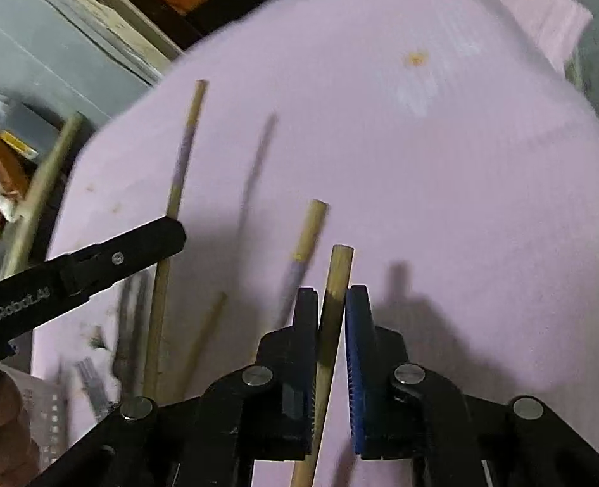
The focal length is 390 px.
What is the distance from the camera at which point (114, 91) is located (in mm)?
670

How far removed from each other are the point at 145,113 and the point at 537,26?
0.32 m

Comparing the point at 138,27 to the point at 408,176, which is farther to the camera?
the point at 138,27

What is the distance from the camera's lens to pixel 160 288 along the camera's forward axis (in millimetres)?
179

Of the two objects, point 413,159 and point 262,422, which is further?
point 413,159

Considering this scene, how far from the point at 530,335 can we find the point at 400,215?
0.222 feet

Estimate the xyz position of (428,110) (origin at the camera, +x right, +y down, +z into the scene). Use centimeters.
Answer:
(5.6, -5.8, 15.7)

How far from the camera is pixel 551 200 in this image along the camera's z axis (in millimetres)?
108

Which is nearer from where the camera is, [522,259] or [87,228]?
[522,259]

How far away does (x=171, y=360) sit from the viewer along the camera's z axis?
191 millimetres

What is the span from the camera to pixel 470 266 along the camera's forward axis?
0.395ft

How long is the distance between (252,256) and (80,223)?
24.3cm

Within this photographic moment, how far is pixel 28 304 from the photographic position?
0.299 ft

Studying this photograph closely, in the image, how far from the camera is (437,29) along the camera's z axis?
0.17m

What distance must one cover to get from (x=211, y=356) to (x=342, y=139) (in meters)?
0.12

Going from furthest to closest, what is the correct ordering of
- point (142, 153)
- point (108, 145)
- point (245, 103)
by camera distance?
point (108, 145) → point (142, 153) → point (245, 103)

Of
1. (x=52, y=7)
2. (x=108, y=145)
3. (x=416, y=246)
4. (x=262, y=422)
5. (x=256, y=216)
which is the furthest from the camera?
(x=52, y=7)

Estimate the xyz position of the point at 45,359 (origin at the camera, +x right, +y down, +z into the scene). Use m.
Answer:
(-0.241, 0.116, 0.302)

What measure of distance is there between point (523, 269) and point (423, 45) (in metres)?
0.13

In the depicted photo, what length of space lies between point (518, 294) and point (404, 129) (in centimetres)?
8.9

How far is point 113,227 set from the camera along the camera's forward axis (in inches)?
11.45

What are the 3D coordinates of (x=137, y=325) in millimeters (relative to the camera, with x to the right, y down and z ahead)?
(-100, 52, 223)

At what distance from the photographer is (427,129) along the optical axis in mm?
153
